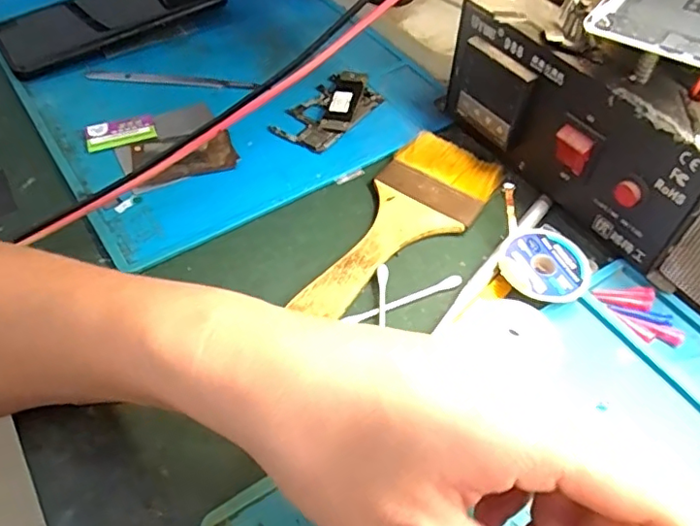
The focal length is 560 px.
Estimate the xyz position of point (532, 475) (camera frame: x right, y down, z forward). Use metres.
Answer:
(0.046, 0.054, 0.143)

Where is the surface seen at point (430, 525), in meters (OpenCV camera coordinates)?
(0.021, 0.067, 0.144)

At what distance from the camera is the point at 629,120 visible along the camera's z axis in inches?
10.16

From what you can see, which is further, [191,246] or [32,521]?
[32,521]

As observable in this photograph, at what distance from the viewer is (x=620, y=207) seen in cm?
28.3

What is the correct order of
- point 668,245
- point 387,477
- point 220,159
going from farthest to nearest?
point 220,159, point 668,245, point 387,477

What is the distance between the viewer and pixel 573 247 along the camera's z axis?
0.976 ft

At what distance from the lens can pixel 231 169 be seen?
13.62 inches

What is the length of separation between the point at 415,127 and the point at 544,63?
0.336 feet

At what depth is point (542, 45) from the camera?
28.3 cm

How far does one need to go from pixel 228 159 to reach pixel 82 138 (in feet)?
0.318

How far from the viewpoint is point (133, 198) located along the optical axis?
33.0 centimetres

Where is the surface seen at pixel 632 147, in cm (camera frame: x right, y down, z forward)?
(13.1, -5.4, 26.2)

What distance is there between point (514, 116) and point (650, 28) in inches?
3.16

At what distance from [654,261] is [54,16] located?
0.472 meters

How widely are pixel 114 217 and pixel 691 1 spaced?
309mm

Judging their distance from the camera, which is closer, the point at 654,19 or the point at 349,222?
the point at 654,19

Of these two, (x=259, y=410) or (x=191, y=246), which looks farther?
(x=191, y=246)

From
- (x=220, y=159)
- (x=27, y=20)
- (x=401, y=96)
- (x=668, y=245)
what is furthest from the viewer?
(x=27, y=20)

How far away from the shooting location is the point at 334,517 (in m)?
0.154

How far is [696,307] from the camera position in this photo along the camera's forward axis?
0.284 metres

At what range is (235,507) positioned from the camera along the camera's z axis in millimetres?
224

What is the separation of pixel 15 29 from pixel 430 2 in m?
0.329
